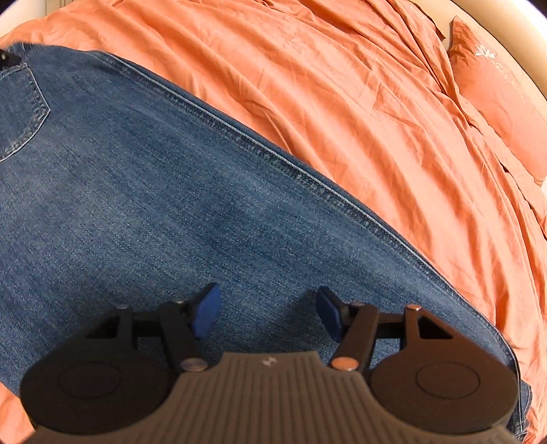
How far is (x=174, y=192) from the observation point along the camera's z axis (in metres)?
0.164

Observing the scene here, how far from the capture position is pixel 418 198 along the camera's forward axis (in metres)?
0.229

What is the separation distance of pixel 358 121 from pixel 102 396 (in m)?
0.307

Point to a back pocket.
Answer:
(20, 112)

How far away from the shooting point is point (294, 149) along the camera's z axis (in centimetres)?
21.6

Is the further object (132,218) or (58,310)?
(132,218)

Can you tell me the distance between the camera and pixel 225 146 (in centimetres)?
19.1

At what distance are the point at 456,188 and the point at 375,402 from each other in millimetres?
322

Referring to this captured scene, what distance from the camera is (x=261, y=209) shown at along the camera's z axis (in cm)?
17.6

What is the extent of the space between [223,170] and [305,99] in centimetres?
14.9

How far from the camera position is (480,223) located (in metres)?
0.246

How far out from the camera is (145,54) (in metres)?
0.227

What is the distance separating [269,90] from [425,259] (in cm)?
22.8

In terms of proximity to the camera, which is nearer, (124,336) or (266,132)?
(124,336)

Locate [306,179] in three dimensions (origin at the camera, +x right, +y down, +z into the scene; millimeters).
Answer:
(28, -40, 194)

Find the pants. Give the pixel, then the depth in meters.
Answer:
[153, 191], 0.160 meters

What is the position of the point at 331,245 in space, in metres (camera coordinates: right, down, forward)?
(0.043, 0.010, 0.178)

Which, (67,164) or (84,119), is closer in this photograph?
(67,164)

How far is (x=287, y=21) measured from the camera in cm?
40.5
